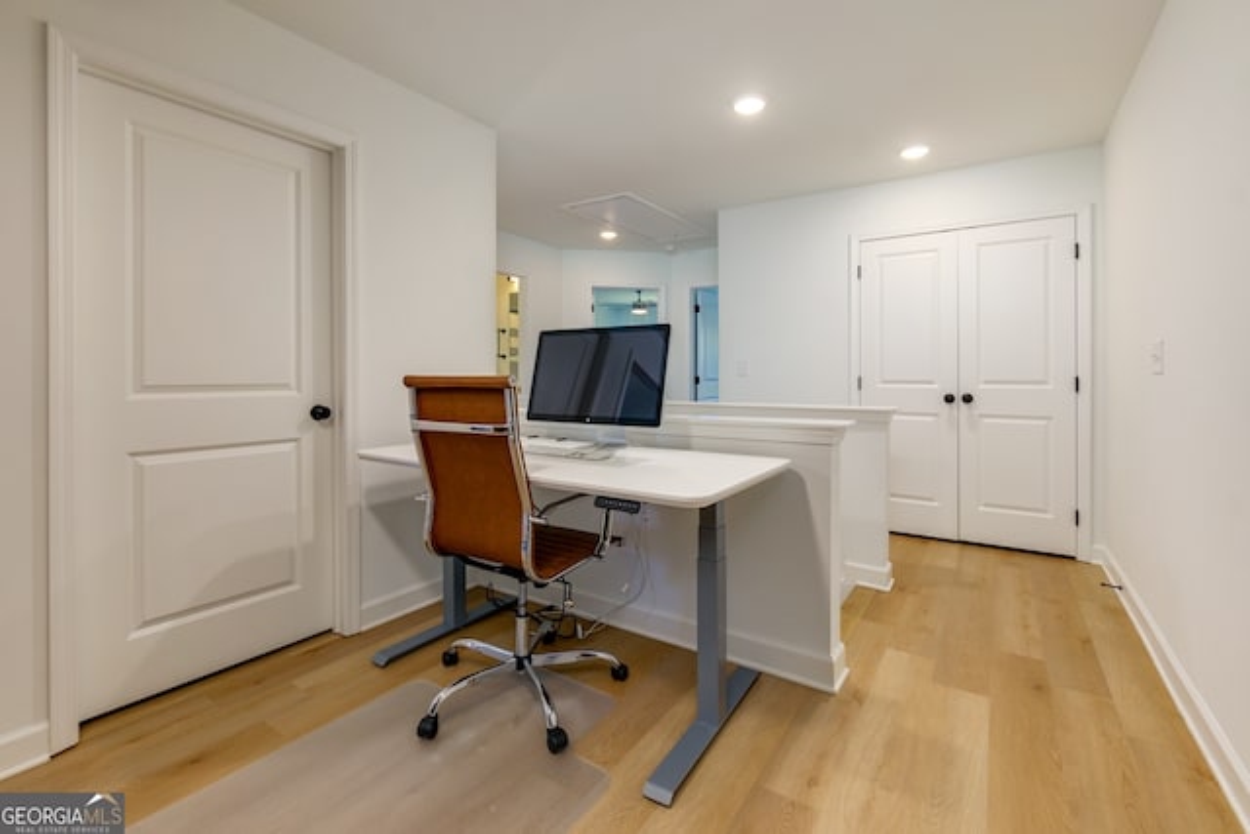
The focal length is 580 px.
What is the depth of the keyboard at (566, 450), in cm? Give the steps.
Endpoints: (523, 444), (616, 453)
Actual size ≈ 36.0 cm
Size in the image = √((616 − 523)² + (453 − 444)²) = 93 px
Depth = focal length × actual size / size in the image = 580 × 36.0 / 93 = 224.5 cm
